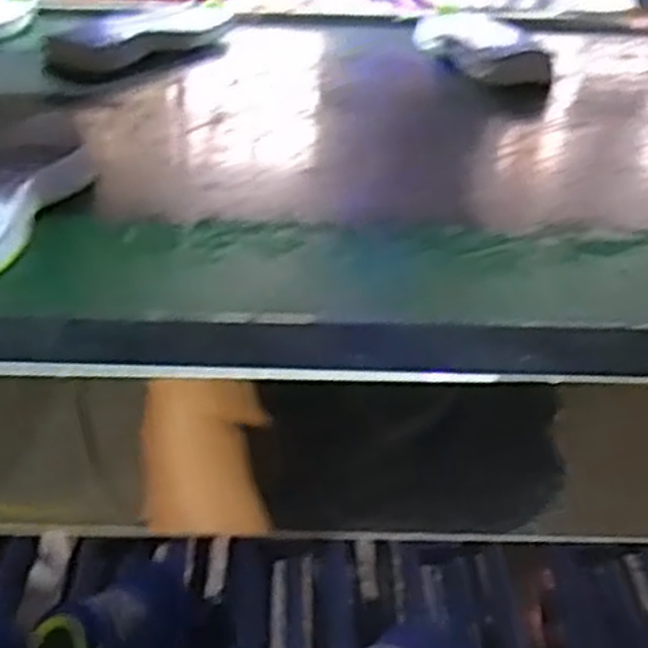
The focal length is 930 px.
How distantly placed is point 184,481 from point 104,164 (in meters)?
0.211

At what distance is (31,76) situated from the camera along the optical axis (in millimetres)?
759

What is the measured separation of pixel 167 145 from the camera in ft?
2.067

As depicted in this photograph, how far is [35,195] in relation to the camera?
50.5 cm

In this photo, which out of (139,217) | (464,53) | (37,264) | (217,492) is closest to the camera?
(37,264)

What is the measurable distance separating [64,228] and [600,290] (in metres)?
0.289

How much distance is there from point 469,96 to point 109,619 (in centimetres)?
47.7

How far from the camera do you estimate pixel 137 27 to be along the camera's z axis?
85.3cm

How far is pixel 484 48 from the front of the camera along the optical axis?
820 millimetres

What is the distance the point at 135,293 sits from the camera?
44.0 centimetres

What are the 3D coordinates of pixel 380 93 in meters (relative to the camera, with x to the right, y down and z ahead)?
(0.042, -0.172, 0.713)

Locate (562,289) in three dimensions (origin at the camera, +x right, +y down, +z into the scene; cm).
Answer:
(12.3, -1.7, 48.8)

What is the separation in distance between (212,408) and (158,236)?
0.151m

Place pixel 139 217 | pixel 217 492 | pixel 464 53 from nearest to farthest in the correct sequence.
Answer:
pixel 139 217 → pixel 217 492 → pixel 464 53

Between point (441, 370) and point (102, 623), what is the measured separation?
37.6 cm

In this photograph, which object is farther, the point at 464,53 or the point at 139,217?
the point at 464,53

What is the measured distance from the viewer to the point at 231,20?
888mm

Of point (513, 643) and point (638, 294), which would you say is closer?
point (638, 294)

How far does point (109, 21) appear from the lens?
0.869 m

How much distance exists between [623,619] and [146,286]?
0.493m

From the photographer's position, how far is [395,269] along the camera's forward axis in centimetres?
49.0

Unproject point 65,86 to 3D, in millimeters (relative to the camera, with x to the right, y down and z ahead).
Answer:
(-206, -188, 741)

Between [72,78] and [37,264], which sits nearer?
[37,264]
